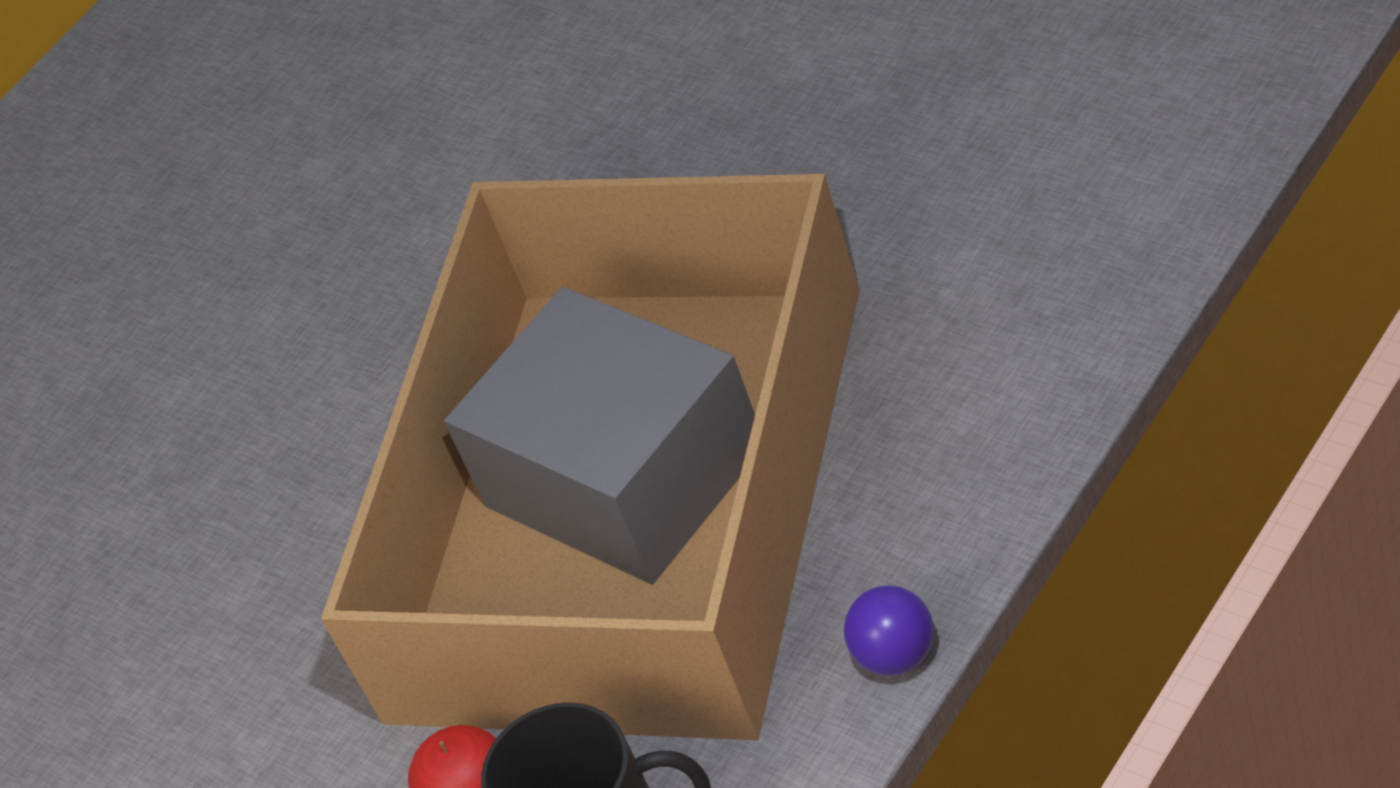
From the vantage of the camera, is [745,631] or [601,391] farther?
[601,391]

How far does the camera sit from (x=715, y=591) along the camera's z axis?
1710 mm

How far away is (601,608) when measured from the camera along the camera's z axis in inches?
73.82

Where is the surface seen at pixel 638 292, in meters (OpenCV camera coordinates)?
(-0.045, -0.074, 2.050)

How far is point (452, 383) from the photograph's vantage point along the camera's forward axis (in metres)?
1.95

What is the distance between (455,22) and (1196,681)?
1.13 meters

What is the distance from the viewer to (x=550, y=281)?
6.762 feet

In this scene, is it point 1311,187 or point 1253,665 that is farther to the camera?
point 1311,187

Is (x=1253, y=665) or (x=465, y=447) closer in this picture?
(x=1253, y=665)

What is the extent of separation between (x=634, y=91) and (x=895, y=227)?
280 mm

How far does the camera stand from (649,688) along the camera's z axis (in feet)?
5.76

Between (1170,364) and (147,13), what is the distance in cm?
100.1

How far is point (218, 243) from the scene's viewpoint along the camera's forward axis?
2.21 m

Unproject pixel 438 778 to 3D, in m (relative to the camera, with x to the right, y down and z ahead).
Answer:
(-0.162, 0.239, 1.747)

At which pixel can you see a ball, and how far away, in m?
[888,630], 1.746 m

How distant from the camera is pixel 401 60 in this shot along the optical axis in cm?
230.1

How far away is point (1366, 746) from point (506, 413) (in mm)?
605

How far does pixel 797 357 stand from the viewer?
1.86 m
